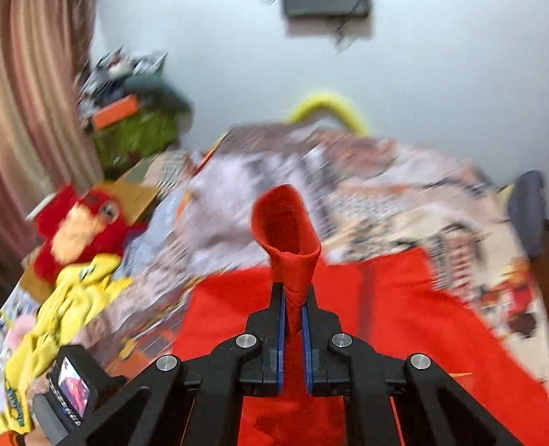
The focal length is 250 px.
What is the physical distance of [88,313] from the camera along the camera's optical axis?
32.8cm

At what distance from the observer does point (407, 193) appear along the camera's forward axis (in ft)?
1.54

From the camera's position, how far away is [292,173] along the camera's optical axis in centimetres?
50.9

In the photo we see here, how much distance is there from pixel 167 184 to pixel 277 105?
0.75 m

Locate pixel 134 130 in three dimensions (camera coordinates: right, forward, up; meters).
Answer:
(-0.805, 1.214, 0.530)

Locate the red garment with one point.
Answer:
(288, 233)

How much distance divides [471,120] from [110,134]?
194.2 cm

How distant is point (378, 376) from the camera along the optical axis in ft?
0.18

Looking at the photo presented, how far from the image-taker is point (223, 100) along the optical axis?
1.34 meters

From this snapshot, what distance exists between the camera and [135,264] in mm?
464

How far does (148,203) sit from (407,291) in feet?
2.34

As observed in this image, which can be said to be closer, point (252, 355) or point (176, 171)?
point (252, 355)

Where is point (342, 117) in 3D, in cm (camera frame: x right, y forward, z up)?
(34.0, 117.6, 54.3)

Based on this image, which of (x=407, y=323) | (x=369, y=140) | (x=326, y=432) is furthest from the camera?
(x=369, y=140)

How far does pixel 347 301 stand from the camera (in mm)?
301

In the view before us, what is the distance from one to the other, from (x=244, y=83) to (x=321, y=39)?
1.604ft

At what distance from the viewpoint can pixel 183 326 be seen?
0.34 meters

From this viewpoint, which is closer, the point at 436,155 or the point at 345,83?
the point at 436,155
